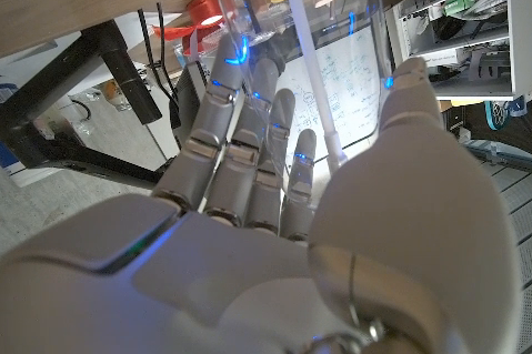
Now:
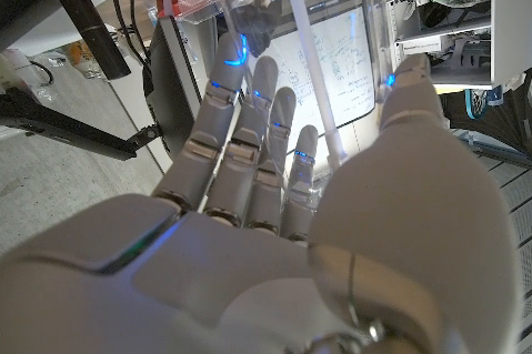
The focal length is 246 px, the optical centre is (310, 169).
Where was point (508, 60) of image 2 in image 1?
[529, 68]
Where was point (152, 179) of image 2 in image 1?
hidden
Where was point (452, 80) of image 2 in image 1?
[470, 91]
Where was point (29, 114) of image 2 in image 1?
[73, 156]
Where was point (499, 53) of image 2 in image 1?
[519, 62]
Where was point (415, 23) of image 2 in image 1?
[429, 37]
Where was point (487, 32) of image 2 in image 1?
[505, 43]
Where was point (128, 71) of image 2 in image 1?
[159, 115]
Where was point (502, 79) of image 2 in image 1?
[524, 88]
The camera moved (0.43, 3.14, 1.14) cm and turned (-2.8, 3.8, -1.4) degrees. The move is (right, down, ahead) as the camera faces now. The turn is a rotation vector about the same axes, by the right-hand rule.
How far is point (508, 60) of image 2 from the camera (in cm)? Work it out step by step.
Match in image 1: (529, 68)
Lens distortion: small, but non-square pixels can throw off triangulation
Depth by eye ≈ 153.0 cm
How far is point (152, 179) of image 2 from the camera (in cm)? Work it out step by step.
Match in image 1: hidden, so can't triangulate
Depth by eye ≈ 177.7 cm
